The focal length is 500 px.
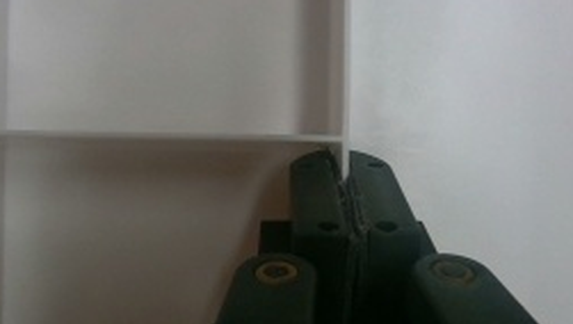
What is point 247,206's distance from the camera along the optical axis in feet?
0.49

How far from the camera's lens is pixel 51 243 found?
14.7 centimetres

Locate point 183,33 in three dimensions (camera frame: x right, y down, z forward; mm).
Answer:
(-31, -39, 152)

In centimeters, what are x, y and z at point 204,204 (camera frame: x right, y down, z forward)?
(-2.5, 1.3, 15.0)

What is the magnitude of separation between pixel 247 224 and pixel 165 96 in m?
0.05

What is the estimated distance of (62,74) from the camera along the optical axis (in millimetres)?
149

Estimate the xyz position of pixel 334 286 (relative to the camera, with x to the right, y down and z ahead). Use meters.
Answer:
(0.008, 0.021, 0.082)

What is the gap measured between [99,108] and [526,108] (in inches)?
5.27

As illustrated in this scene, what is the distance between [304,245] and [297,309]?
0.67 inches

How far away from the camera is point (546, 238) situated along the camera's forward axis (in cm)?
15.9

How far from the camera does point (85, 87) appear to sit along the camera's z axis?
0.15 metres

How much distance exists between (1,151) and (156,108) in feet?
0.15

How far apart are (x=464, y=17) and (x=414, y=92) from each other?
0.097 feet

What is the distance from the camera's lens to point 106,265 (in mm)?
148

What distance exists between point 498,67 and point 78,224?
5.49 inches

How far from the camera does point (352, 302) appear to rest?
0.272 ft

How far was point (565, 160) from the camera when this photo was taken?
0.16 metres

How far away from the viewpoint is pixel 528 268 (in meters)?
0.16
